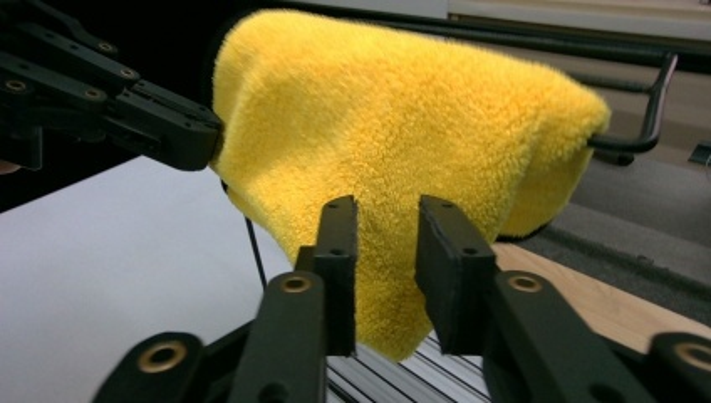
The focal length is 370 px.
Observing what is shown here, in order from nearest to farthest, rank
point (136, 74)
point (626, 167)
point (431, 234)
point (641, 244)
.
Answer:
point (431, 234) < point (136, 74) < point (641, 244) < point (626, 167)

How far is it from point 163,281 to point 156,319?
5.2 centimetres

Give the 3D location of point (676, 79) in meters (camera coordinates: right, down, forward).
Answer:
(0.903, -0.340, 1.016)

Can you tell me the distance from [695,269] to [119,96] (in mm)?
1641

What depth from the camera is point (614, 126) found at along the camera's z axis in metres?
1.166

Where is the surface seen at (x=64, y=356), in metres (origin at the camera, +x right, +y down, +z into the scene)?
(-0.272, 0.146, 0.339)

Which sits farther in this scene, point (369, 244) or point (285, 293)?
point (369, 244)

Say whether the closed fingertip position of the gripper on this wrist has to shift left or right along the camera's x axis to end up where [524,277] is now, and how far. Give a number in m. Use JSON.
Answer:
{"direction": "right", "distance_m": 0.024}

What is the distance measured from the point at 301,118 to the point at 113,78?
81 mm

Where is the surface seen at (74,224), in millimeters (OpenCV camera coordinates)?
(-382, 32, 493)

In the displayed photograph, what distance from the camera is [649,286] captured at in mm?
1200

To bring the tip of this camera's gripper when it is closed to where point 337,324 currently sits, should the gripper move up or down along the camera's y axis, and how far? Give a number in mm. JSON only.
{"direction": "down", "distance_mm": 19}

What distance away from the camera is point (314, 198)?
14.5 cm

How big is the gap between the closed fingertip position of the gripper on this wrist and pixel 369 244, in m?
0.026

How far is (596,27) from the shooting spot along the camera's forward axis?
1.031 m

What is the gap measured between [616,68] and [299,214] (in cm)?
130.1

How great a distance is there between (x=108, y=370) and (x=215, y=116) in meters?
0.297

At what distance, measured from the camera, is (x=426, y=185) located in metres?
0.129

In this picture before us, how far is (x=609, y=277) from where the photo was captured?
1.230m

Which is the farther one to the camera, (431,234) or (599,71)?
(599,71)

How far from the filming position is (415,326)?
136mm

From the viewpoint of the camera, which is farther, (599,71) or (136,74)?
(599,71)

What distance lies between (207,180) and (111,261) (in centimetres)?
18.4

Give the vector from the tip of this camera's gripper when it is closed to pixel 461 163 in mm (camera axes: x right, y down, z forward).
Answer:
(27, -19, 10)

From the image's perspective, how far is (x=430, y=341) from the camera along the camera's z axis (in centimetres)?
34.5

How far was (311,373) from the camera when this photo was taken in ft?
0.156

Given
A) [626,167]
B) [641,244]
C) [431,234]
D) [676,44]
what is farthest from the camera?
[626,167]
